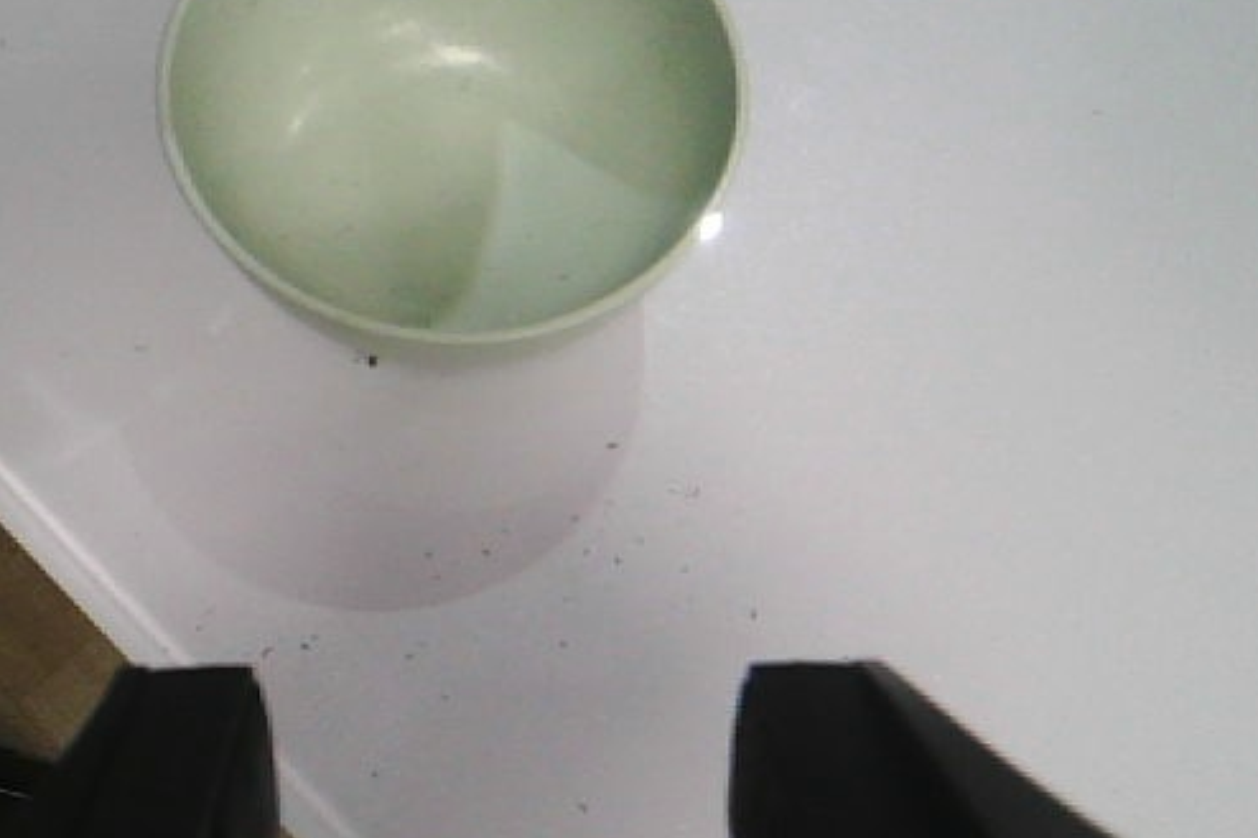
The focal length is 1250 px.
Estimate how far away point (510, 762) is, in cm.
28.9
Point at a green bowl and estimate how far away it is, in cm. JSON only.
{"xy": [449, 80], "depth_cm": 33.4}
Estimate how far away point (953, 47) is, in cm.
37.1
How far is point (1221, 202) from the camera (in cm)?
35.6
